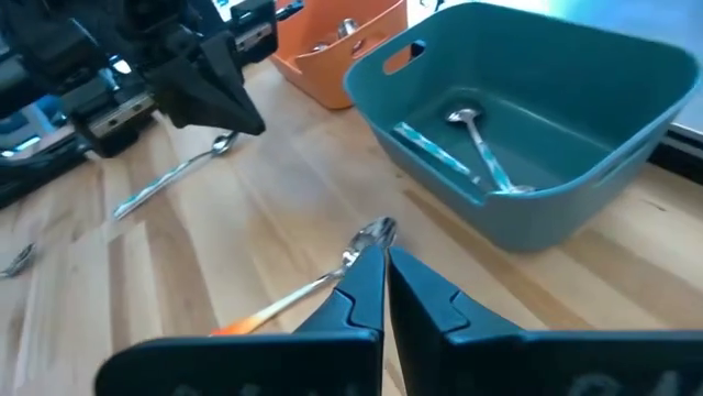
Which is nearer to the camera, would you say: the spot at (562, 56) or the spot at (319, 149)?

The spot at (562, 56).

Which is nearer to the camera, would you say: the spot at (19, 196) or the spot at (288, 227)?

The spot at (288, 227).

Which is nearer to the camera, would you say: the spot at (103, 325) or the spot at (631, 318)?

The spot at (631, 318).

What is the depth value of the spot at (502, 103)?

~32.2 centimeters.

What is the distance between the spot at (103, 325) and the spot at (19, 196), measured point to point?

~35.1 centimeters.

